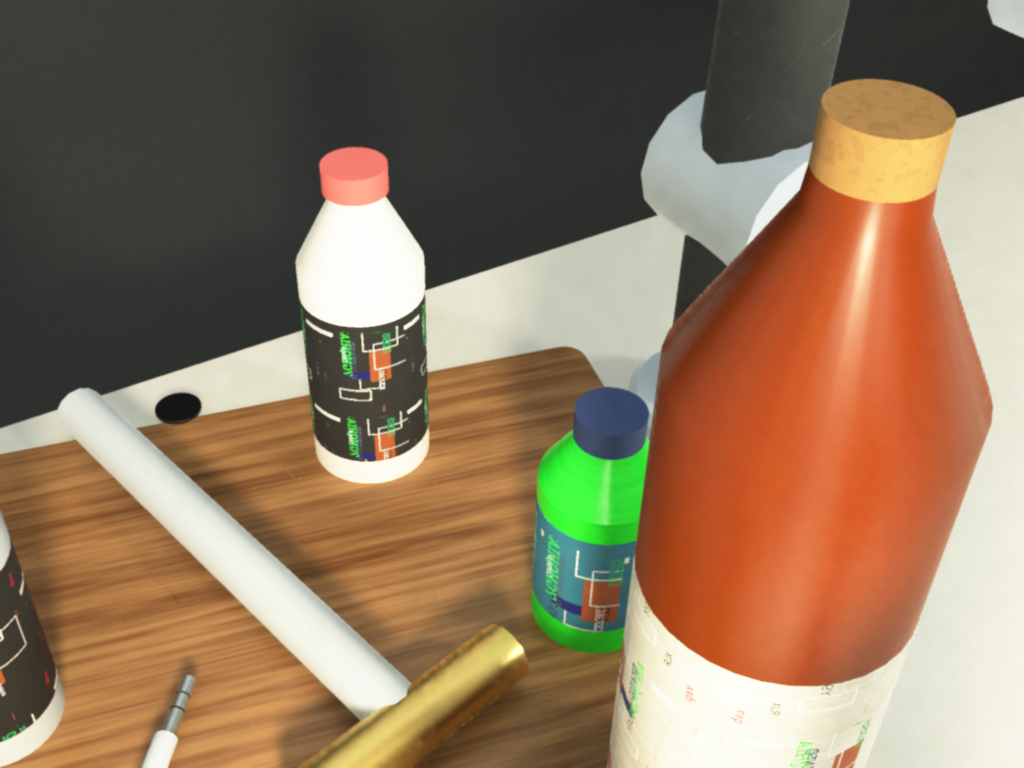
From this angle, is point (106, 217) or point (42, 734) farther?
point (106, 217)

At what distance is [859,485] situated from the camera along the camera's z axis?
0.954 ft

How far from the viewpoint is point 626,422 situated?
18.91 inches

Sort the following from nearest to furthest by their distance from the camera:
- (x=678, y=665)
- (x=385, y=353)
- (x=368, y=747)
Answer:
(x=678, y=665), (x=368, y=747), (x=385, y=353)

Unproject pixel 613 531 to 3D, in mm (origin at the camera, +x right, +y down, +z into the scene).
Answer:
(41, 60, 489)

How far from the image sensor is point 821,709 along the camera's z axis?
1.143 ft

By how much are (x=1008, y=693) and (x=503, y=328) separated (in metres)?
0.341

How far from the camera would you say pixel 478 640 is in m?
0.512

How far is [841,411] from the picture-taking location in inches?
11.31

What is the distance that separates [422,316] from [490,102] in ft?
1.810

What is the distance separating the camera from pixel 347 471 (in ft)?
2.021

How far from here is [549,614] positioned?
0.537 meters

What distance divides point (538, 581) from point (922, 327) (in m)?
0.282

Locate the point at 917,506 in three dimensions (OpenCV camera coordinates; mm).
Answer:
(101, 30, 299)

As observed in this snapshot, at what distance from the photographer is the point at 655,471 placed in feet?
1.104

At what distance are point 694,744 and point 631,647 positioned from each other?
1.39 inches

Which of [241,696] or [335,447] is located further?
[335,447]
